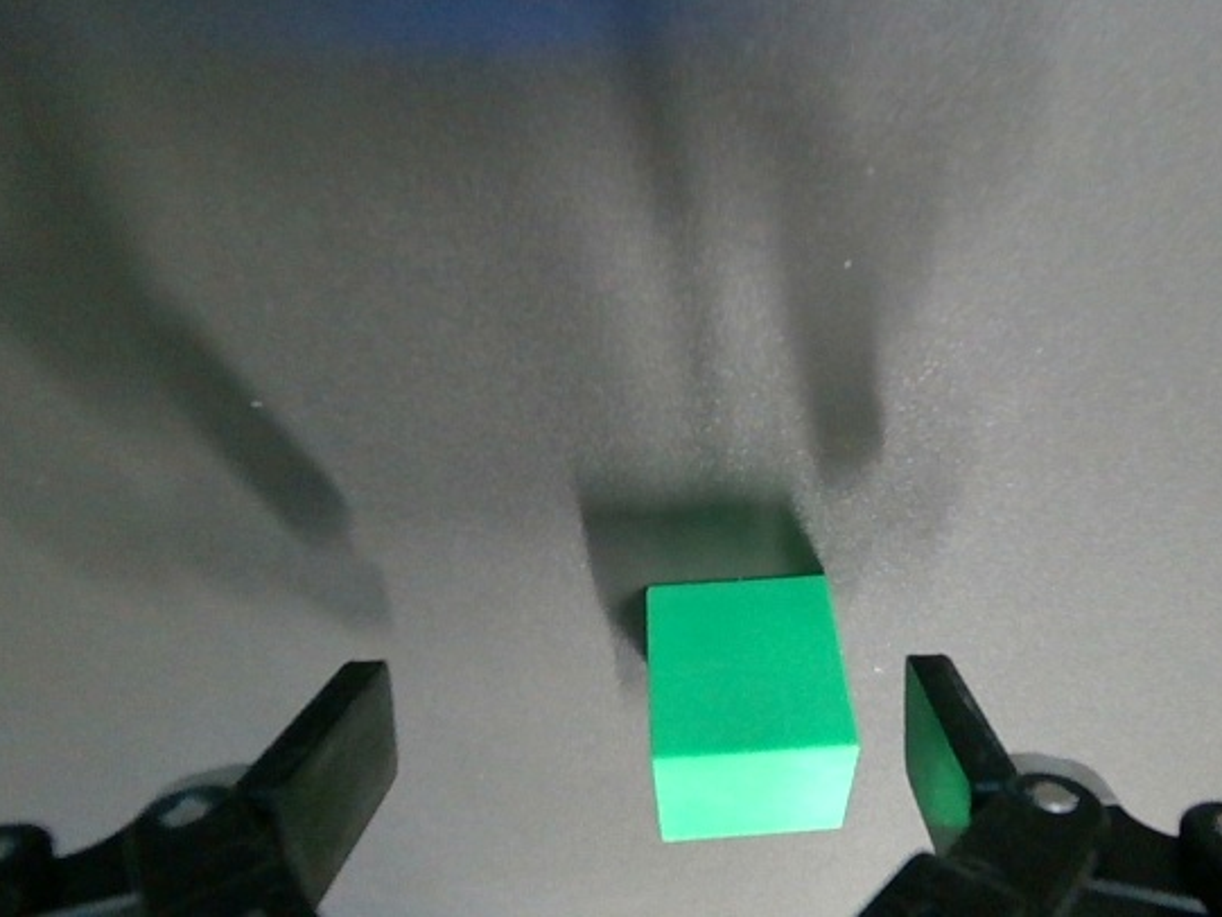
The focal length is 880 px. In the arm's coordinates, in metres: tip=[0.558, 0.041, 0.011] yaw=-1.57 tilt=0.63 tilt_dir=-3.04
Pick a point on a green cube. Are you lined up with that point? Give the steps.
Green cube: pixel (753, 723)
Where the gripper would land if it went straight down: (652, 715)
Error right in the image ≈ 0.018 m
Error up in the image ≈ 0.012 m
Image right, in the arm's axes = (cos(yaw), sin(yaw)) = (cos(-1.57), sin(-1.57)) = (0.001, -1.000)
Image up, in the arm's axes = (-sin(yaw), cos(yaw)) = (1.000, 0.001)
Move = error right × image right + error up × image up = 0.018 × (0.001, -1.000) + 0.012 × (1.000, 0.001) = (0.012, -0.018) m
Target = tip + move = (0.558, 0.041) + (0.012, -0.018) = (0.570, 0.023) m
Distance to move = √(0.012² + (-0.018)²) = 0.022 m
Lined up (within 0.02 m)? 0.022 ≥ 0.02, so no
